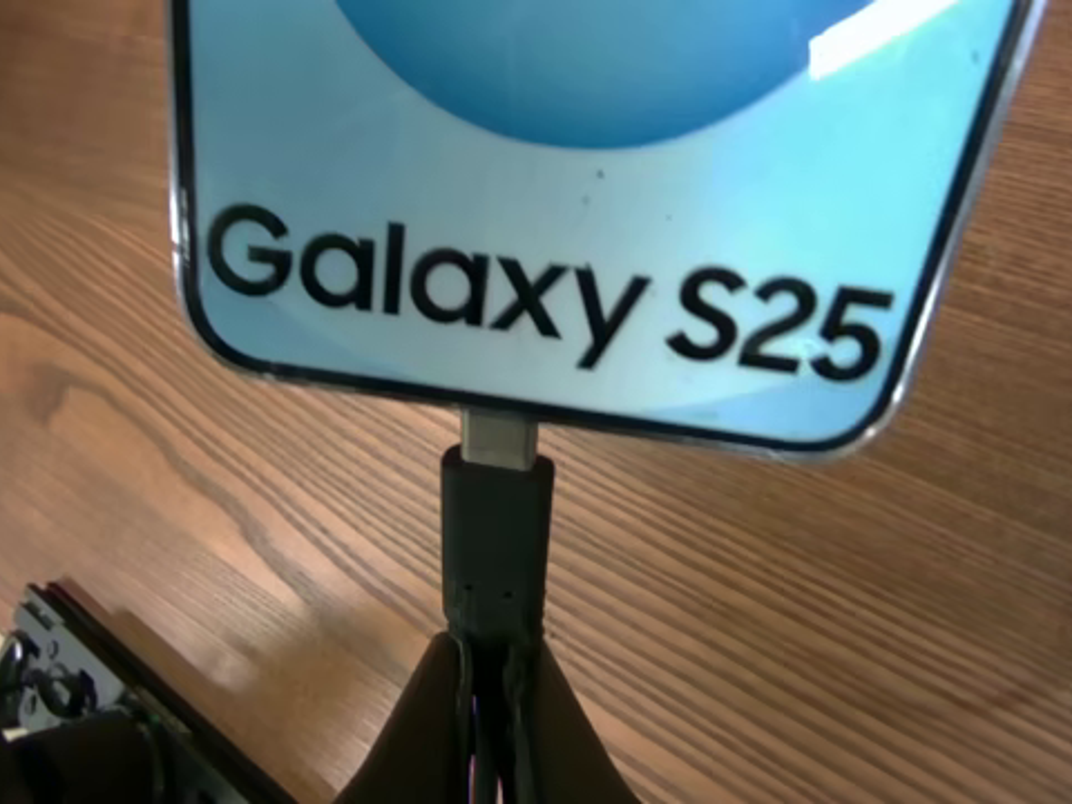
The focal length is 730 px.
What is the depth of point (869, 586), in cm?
27.3
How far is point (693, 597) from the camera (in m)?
0.300
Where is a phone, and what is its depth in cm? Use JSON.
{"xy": [584, 213], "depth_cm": 6.4}
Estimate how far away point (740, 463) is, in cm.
29.9
